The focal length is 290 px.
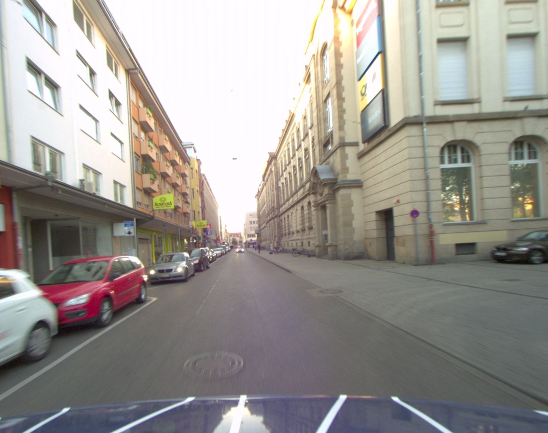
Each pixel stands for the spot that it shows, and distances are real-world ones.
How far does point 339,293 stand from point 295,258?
58.7ft

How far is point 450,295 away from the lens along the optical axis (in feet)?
28.1

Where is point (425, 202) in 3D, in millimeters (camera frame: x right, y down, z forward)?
(7277, -575, 15389)

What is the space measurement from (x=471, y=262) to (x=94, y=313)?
16.5 meters

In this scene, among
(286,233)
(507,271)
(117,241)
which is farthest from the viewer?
(286,233)

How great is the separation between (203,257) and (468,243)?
585 inches

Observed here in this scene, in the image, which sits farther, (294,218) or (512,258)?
(294,218)

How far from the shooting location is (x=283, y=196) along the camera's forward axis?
1969 inches

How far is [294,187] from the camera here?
135 ft

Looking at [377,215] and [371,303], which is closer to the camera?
[371,303]

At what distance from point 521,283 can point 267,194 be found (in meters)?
60.7

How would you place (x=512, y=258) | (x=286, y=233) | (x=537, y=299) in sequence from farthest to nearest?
(x=286, y=233) > (x=512, y=258) > (x=537, y=299)

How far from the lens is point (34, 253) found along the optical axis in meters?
13.0

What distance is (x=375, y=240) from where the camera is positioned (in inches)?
755

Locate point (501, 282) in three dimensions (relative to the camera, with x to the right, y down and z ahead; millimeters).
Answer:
(7255, 2179, 10147)

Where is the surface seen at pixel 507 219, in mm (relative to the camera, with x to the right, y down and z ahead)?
(11285, 240, 15798)

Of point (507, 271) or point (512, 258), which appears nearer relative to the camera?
point (507, 271)

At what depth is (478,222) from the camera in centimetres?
1609

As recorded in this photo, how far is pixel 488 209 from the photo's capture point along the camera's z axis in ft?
51.8

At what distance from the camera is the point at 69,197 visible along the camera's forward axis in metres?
10.9

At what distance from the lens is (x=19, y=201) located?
987 cm

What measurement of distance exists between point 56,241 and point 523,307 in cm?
2483

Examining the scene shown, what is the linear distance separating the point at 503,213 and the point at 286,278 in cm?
1113
